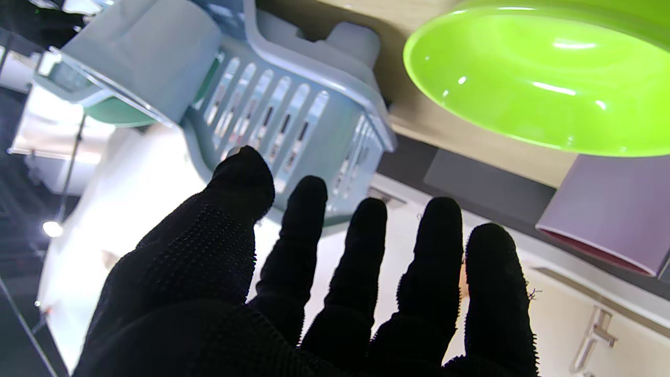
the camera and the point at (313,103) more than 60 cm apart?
No
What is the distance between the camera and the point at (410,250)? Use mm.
Approximately 599 mm.
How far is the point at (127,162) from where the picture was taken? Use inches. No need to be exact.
Maybe 40 in.
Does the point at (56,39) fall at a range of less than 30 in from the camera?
Yes
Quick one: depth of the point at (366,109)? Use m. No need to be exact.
0.27 m from the camera.
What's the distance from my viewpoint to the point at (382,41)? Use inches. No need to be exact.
Roughly 11 in from the viewpoint.
